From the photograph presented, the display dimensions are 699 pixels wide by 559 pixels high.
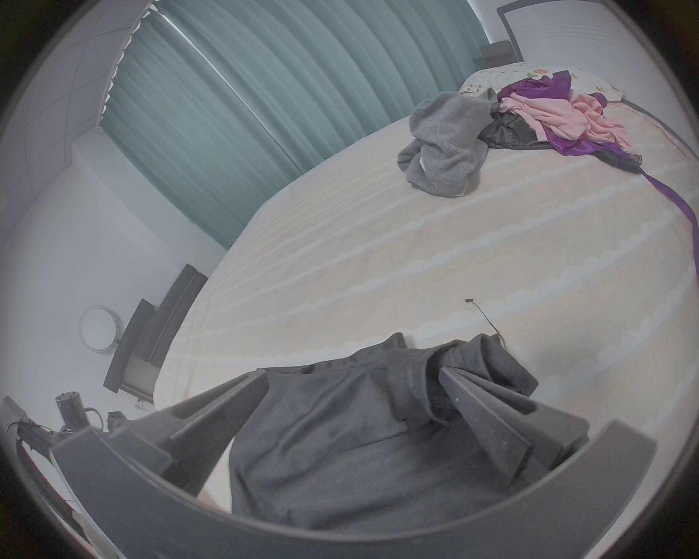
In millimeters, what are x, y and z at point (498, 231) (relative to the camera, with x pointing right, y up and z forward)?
(166, 54, 172)

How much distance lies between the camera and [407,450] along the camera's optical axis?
0.099 metres

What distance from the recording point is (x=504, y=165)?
221 millimetres

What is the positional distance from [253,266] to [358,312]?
435mm

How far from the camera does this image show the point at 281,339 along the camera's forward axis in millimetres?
262

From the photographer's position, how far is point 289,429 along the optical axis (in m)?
0.146

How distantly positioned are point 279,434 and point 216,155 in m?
2.017

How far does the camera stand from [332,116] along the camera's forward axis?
1.068 m

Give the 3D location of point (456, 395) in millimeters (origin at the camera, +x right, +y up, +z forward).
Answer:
(50, -54, 72)

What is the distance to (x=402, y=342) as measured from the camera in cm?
15.7

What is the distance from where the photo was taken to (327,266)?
0.306 m

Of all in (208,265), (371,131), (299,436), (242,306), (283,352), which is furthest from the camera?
(208,265)

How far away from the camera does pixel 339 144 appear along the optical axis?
1.228 meters

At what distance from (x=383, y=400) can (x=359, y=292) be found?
5.12 inches

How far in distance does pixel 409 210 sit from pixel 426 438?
28.3 cm

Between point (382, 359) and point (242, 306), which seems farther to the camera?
point (242, 306)

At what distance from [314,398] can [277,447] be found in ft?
0.203

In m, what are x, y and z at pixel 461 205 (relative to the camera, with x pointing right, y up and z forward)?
(0.154, 0.102, 0.225)

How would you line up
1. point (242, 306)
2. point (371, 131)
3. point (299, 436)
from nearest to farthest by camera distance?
point (299, 436) < point (242, 306) < point (371, 131)

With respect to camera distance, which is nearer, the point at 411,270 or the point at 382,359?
the point at 382,359

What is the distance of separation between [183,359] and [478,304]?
2.472 feet

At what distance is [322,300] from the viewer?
264 mm
